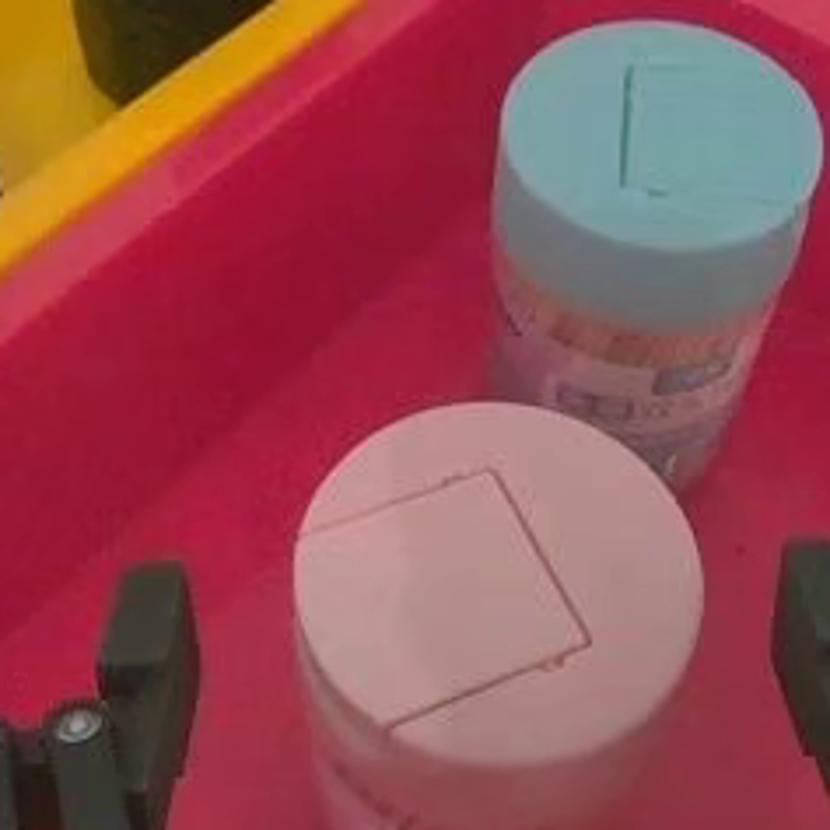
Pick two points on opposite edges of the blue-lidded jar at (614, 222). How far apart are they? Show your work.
Real size: about 4.7 cm
Edge pixels: (495, 170), (777, 293)
Size in pixels = sqrt((777 - 495)^2 + (293 - 170)^2) = 308 px
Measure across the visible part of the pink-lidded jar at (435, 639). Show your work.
Real size: about 4.7 cm
Edge pixels: (295, 650), (697, 621)
Size in pixels = sqrt((697 - 295)^2 + (650 - 621)^2) = 403 px
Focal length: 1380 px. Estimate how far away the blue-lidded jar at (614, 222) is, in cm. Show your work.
Distance from the camera = focal length * real size / size in pixels = 1380 * 4.7 / 308 = 21.1 cm
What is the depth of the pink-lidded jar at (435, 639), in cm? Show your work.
Distance from the camera = focal length * real size / size in pixels = 1380 * 4.7 / 403 = 16.1 cm
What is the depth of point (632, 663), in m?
0.157
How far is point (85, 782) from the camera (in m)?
0.140
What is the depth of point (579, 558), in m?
0.164
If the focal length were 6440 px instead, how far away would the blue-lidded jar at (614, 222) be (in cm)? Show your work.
Distance from the camera = focal length * real size / size in pixels = 6440 * 4.7 / 308 = 98.3 cm
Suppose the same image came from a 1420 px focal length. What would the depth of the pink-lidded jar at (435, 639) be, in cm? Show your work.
Distance from the camera = focal length * real size / size in pixels = 1420 * 4.7 / 403 = 16.6 cm
